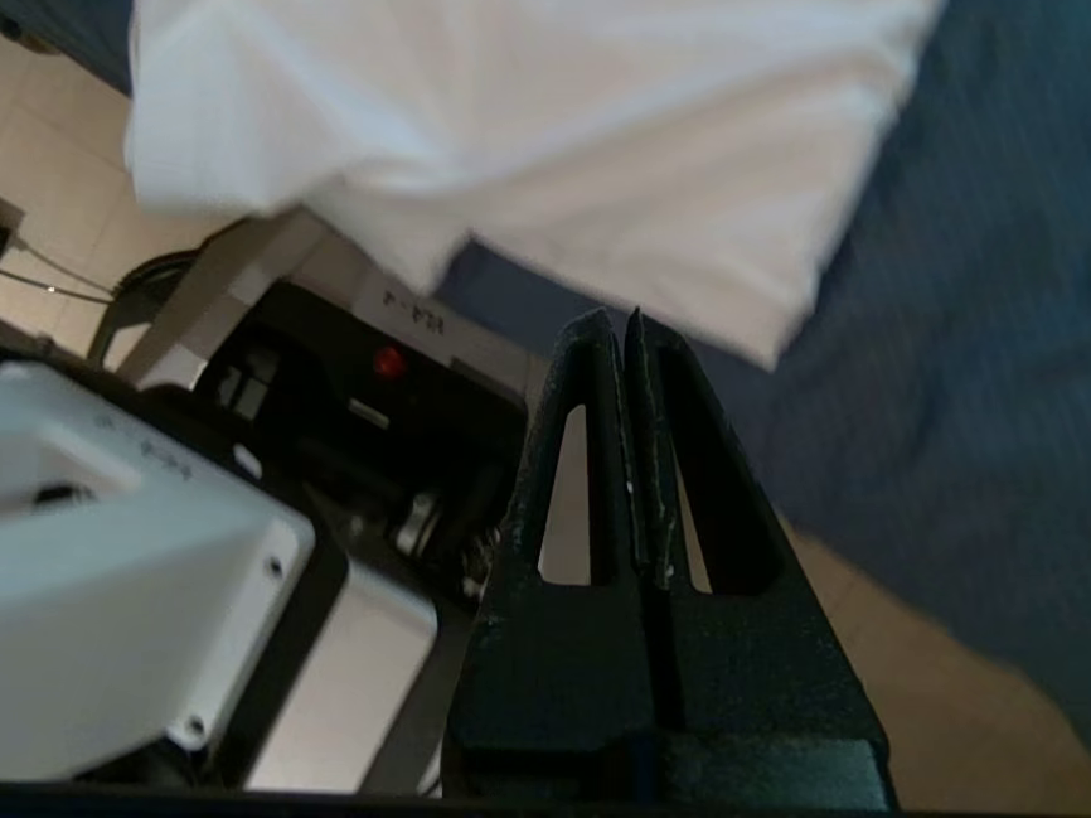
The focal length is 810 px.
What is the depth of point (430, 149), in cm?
35.3
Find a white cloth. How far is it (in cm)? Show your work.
Pixel: (591, 88)
Endpoints: (127, 138), (879, 138)
Span in pixels = 879 - 127 = 752 px
Real span ≈ 32.7 cm
Depth = focal length × real span / span in pixels = 810 × 32.7 / 752 = 35.2 cm
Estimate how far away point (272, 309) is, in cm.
72.6
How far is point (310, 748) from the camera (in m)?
0.408
